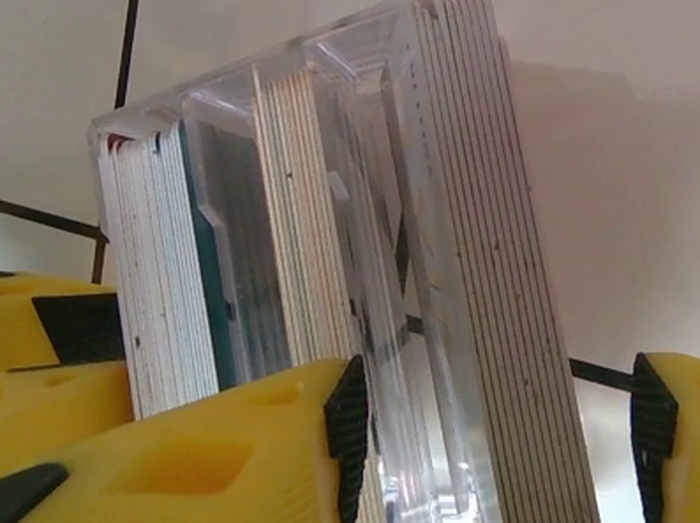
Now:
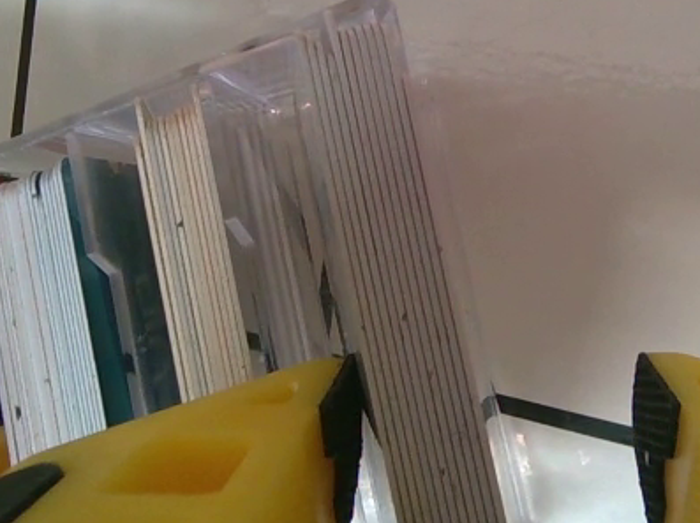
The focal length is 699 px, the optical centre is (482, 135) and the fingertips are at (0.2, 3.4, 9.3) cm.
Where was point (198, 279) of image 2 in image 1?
[305, 229]
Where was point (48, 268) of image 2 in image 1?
[166, 216]
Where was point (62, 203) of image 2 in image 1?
[179, 159]
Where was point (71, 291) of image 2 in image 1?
[185, 237]
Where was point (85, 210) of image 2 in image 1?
[197, 167]
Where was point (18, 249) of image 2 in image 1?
[140, 198]
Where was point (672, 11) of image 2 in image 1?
out of view
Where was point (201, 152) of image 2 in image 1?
[309, 114]
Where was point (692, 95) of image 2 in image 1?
out of view
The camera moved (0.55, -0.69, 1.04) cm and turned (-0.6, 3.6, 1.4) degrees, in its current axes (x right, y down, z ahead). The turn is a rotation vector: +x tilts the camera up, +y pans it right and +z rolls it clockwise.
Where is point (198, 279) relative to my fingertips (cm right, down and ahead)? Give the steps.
Match in image 1: (305, 229)
Lens distortion: small
Without the rotation = (305, 229) rotated by (0.6, -3.6, -1.4) degrees = (260, 228)
Shift in x = 260 − 198 = 62 px
Pixels from centre = 260 − 482 = -222 px
Depth = (focal length × move right − pixels from centre × move ahead) ÷ shift = (699 × 0.55 − (-222) × 1.04) ÷ 62 = (384.45 − (-230.88)) ÷ 62 = 615.33 ÷ 62 = 9.9 cm
Right of the camera = (x − centre x) × depth ÷ focal length = (198 − 482) × 9.9 ÷ 699 = -4.0 cm
Down from the camera = (y − centre y) × depth ÷ focal length = (279 − 135) × 9.9 ÷ 699 = 2.0 cm
From the fingertips = (right, down, depth) − fingertips = (-4.0, 2.0, 9.9) − (0.2, 3.4, 9.3) = (-4.2, -1.4, 0.6) cm
Between the fingers? maybe
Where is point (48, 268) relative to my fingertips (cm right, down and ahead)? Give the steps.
Match in image 1: (166, 216)
Lens distortion: small
Without the rotation = (166, 216) rotated by (0.6, -3.6, -1.4) degrees = (114, 219)
Shift in x = 114 − 48 = 66 px
Pixels from centre = 114 − 482 = -368 px
Depth = (focal length × move right − pixels from centre × move ahead) ÷ shift = (699 × 0.55 − (-368) × 1.04) ÷ 66 = (384.45 − (-382.72)) ÷ 66 = 767.17 ÷ 66 = 11.6 cm
Right of the camera = (x − centre x) × depth ÷ focal length = (48 − 482) × 11.6 ÷ 699 = -7.2 cm
Down from the camera = (y − centre y) × depth ÷ focal length = (268 − 135) × 11.6 ÷ 699 = 2.2 cm
From the fingertips = (right, down, depth) − fingertips = (-7.2, 2.2, 11.6) − (0.2, 3.4, 9.3) = (-7.4, -1.2, 2.3) cm
Between the fingers? no
